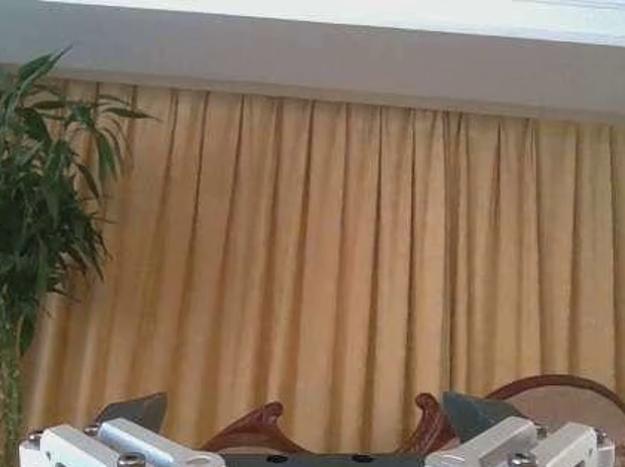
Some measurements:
<question>camera to point (545, 366) distance pls
Give it in meters. Tell me briefly.</question>
<answer>Point (545, 366) sits 2.67 metres from the camera.</answer>
<question>Point (220, 52) closer than 5 metres to the lens? Yes or no?</question>
<answer>Yes</answer>
<question>How far away from the viewer does point (257, 85) sit? Give it in meters. Tell me briefly.</question>
<answer>Point (257, 85) is at a depth of 2.79 metres.</answer>
<question>Depth of point (526, 21) from the viewer? Give it in meters. Tell me briefly.</question>
<answer>The camera sees point (526, 21) at a depth of 2.20 metres.</answer>
<question>Estimate how far from the lens point (590, 263) is. Give it in meters. Tell me briefly.</question>
<answer>Point (590, 263) has a depth from the camera of 2.87 metres.</answer>
<question>What's the depth to point (187, 390)? Give it in meters. Tell me briefly.</question>
<answer>The depth of point (187, 390) is 2.58 metres.</answer>
<question>depth of point (230, 355)
Give it in meters. Tell me briefly.</question>
<answer>The depth of point (230, 355) is 2.63 metres.</answer>
